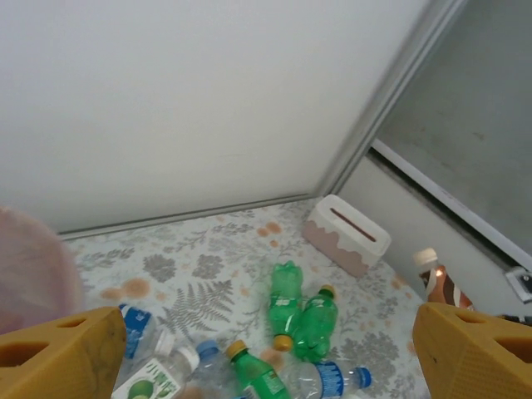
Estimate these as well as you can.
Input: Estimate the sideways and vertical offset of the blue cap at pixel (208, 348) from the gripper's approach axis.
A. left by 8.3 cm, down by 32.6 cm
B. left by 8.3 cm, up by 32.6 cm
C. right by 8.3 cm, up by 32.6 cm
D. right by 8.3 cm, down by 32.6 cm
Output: A.
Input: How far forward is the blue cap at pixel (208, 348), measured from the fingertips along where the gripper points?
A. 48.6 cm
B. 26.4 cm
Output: B.
